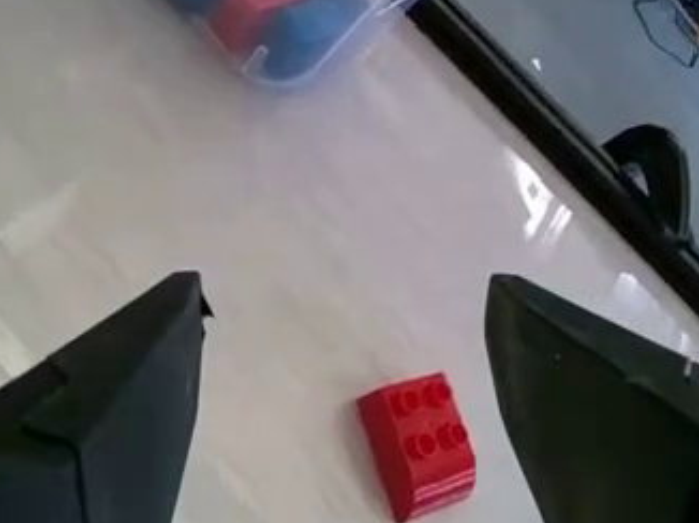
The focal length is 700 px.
### Please estimate the fingertips' distance from the red brick located at 419,442. (Unit: centimeters) Round it.
17

